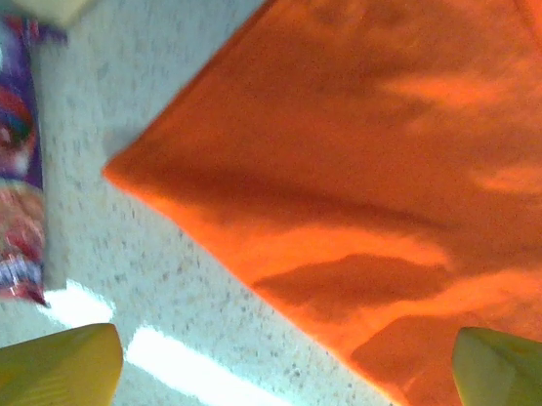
(1) Would the fingertips end up beyond the snack bag located at x=5, y=202 if the gripper moved forward exactly 22 cm? Write 1 for yes and 0 for no.
Solution: 1
(2) Would you say the claw sits to the right of the orange cloth located at x=379, y=153? Write 1 for yes and 0 for no.
Solution: 0
(3) To put the snack bag located at x=5, y=202 where the orange cloth located at x=379, y=153 is, should it go right or left in the photo?
Solution: right
(4) Would advancing the gripper 13 cm along its pointing direction carry the fingertips beyond the point level with the orange cloth located at x=379, y=153? Write 1 for yes and 0 for no.
Solution: 0
